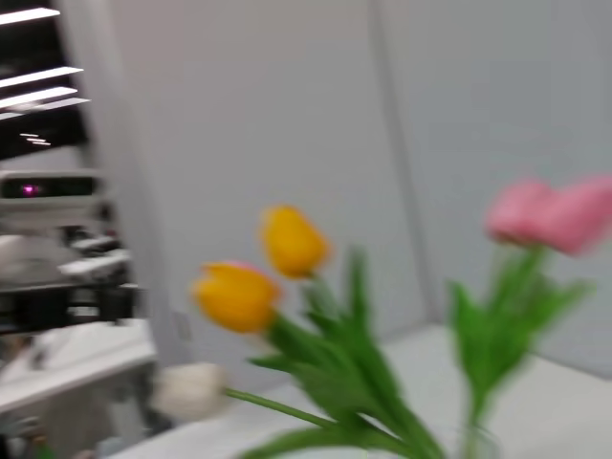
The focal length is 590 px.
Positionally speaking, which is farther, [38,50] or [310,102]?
[38,50]

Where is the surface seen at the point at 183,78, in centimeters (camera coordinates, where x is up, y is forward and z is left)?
(20.0, 81.9, 14.7)

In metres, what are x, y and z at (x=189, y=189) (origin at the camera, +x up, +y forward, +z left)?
(0.048, 0.829, 0.140)

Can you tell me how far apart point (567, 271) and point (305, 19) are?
50.0 centimetres

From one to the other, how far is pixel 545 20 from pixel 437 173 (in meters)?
0.285

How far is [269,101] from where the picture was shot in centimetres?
86.4

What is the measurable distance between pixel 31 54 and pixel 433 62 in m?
4.031

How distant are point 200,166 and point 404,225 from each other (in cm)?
34.7

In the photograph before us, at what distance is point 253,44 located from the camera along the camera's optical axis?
2.797 feet

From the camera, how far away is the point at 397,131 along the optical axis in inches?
36.59

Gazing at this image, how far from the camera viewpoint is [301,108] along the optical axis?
882 millimetres

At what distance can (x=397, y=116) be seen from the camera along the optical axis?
3.033ft

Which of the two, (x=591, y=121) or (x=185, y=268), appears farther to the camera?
(x=185, y=268)

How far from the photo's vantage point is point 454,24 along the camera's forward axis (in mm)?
790

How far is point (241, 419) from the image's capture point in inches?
29.58

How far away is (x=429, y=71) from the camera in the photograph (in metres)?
0.845

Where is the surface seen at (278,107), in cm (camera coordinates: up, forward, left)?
(17.1, 87.0, 1.7)

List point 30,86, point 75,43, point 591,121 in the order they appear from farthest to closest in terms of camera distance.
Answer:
1. point 30,86
2. point 75,43
3. point 591,121

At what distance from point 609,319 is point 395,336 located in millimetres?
351

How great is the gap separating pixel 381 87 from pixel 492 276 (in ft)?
1.088

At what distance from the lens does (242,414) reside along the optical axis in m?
0.763

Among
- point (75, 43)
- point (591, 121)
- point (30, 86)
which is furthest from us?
point (30, 86)

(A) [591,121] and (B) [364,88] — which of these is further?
(B) [364,88]
